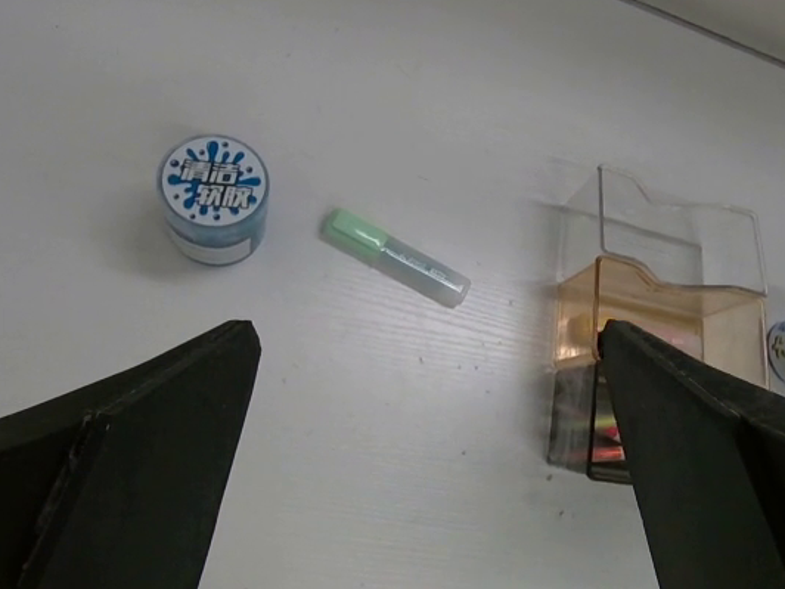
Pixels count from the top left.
On which side, left or right, of the fingers is the green-capped marker?
left

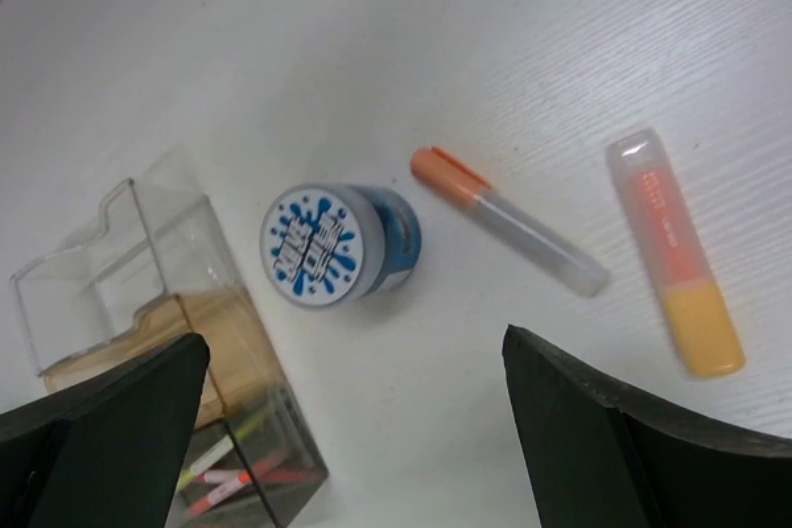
On which side, left or right, of the fingers is the blue roll?
left

